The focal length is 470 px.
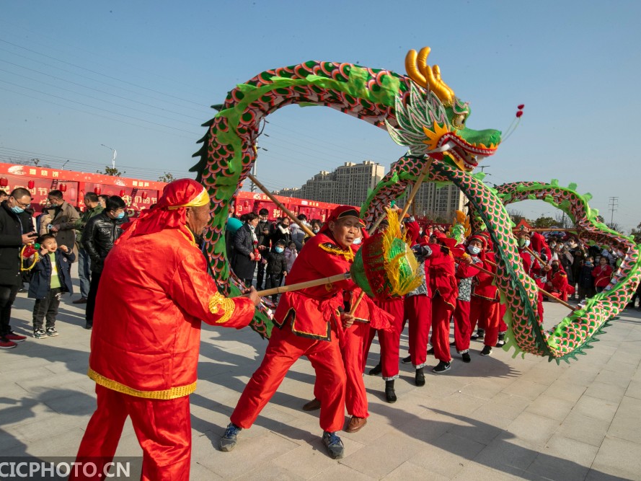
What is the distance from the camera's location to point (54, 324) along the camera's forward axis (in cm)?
561

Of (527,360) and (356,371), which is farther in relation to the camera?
(527,360)

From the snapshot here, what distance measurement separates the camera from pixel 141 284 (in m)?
2.02

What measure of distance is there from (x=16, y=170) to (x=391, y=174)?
459 inches

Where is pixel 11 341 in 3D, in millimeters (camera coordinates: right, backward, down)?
(-3156, -4844, 1032)

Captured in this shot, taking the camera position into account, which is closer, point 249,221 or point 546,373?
point 546,373

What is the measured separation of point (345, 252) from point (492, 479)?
168 cm

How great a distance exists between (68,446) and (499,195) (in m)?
6.05

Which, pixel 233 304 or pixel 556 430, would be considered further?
pixel 556 430

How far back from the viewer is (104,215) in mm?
5753

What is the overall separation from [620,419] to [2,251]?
19.4 ft

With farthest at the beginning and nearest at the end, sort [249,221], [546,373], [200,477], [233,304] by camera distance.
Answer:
[249,221] → [546,373] → [200,477] → [233,304]

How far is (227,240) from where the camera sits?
755 cm

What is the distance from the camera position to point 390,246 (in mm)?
2490

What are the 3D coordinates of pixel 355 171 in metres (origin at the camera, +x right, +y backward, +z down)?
(3.62, -48.36, -7.21)

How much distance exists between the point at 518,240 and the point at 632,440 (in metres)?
3.49

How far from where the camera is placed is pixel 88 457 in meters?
2.16

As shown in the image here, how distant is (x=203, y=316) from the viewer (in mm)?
2070

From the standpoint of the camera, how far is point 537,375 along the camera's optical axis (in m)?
5.10

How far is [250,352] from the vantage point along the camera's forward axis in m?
5.33

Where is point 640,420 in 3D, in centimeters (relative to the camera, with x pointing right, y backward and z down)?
(273, -390, 153)

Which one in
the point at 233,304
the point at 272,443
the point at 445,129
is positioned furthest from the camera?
the point at 445,129

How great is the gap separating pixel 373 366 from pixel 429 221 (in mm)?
4739
